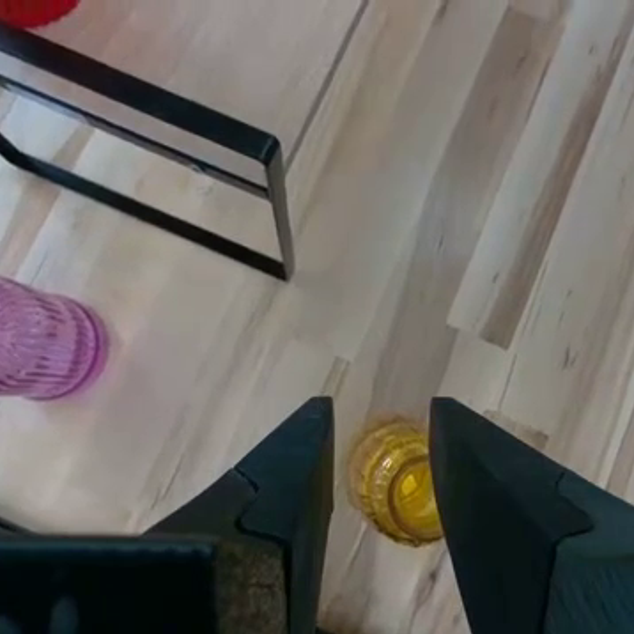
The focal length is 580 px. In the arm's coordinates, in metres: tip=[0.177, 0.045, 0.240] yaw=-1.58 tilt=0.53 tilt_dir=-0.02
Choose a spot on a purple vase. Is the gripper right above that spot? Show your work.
Purple vase: at (4, 339)
Spot straight below the gripper: (352, 429)
Error right in the image ≈ -0.167 m
Error up in the image ≈ 0.041 m
Image right, in the arm's axes = (cos(yaw), sin(yaw)) = (cos(-1.58), sin(-1.58)) = (-0.009, -1.000)
Image up, in the arm's axes = (-sin(yaw), cos(yaw)) = (1.000, -0.009)
Move = error right · image right + error up · image up = -0.167 · (-0.009, -1.000) + 0.041 · (1.000, -0.009) = (0.043, 0.167) m
Goal = tip + move = (0.177, 0.045) + (0.043, 0.167) = (0.220, 0.212) m
Length of the move = √(0.043² + 0.167²) = 0.172 m
Lined up (within 0.02 m)? 0.172 ≥ 0.02, so no
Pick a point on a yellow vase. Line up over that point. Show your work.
Yellow vase: at (390, 470)
Spot straight below the gripper: (352, 429)
Error right in the image ≈ 0.015 m
Error up in the image ≈ -0.019 m
Image right, in the arm's axes = (cos(yaw), sin(yaw)) = (cos(-1.58), sin(-1.58)) = (-0.009, -1.000)
Image up, in the arm's axes = (-sin(yaw), cos(yaw)) = (1.000, -0.009)
Move = error right · image right + error up · image up = 0.015 · (-0.009, -1.000) + (-0.019) · (1.000, -0.009) = (-0.019, -0.015) m
Goal = tip + move = (0.177, 0.045) + (-0.019, -0.015) = (0.158, 0.030) m
Length of the move = √((-0.019)² + (-0.015)²) = 0.024 m
Already lined up (within 0.02 m)? 0.024 ≥ 0.02, so no
